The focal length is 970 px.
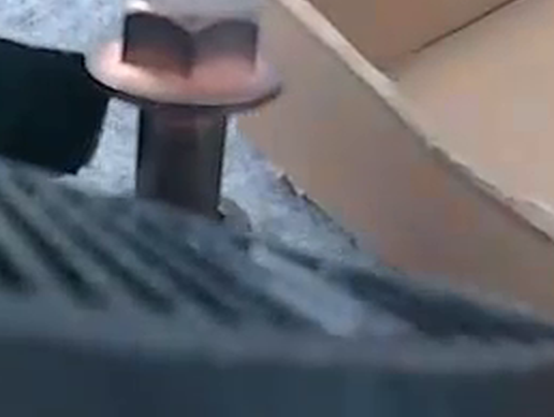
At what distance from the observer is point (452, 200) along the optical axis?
14.4 centimetres

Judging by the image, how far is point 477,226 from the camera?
14.3 cm

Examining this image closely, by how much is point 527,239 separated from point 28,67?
0.072m

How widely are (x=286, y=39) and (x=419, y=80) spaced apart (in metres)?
0.056

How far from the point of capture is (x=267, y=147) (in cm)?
18.5

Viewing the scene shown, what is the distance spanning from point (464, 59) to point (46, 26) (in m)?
0.096

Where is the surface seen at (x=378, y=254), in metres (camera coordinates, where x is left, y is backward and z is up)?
(-0.018, -0.173, -0.008)

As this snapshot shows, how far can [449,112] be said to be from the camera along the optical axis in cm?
20.2

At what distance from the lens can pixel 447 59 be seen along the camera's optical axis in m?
0.214

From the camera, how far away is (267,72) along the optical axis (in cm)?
12.0

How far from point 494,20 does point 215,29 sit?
0.127 m

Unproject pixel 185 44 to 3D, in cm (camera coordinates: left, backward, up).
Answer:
(1.1, -11.4, 2.0)

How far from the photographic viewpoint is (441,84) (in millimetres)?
208

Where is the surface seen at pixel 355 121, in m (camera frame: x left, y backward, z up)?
(-0.013, -0.155, 0.014)

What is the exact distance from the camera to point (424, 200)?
0.151 metres

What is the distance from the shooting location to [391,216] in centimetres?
16.1
